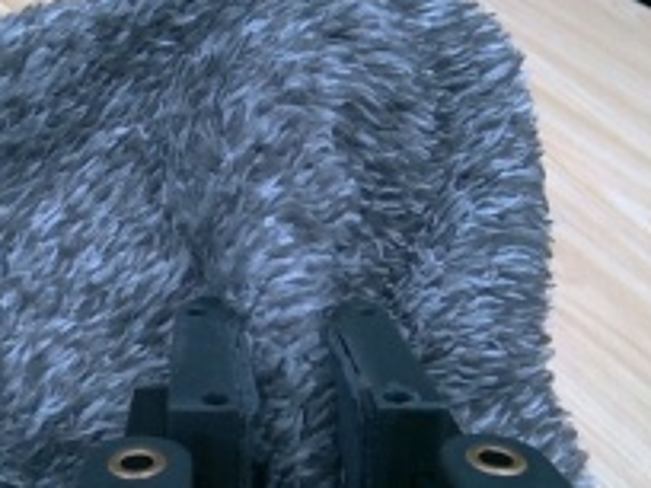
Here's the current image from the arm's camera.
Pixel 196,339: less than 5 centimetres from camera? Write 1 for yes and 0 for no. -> 0
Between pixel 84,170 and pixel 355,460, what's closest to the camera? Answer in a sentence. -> In this photo, of pixel 84,170 and pixel 355,460, the one closer to the camera is pixel 355,460.
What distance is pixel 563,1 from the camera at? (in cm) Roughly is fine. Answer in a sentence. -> From the viewpoint of this photo, pixel 563,1 is 48 centimetres away.
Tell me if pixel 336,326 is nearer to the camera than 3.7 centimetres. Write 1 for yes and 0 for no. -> 0
